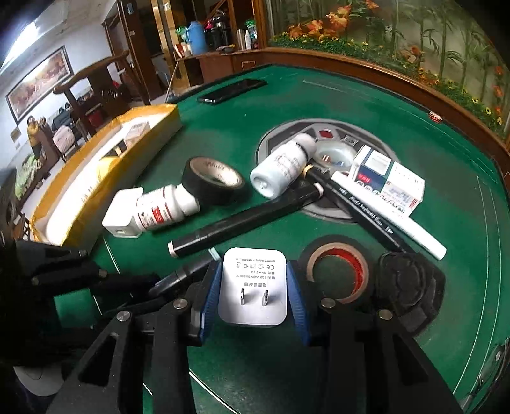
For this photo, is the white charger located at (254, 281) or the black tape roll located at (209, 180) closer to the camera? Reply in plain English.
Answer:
The white charger is closer.
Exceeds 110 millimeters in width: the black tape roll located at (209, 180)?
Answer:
No.
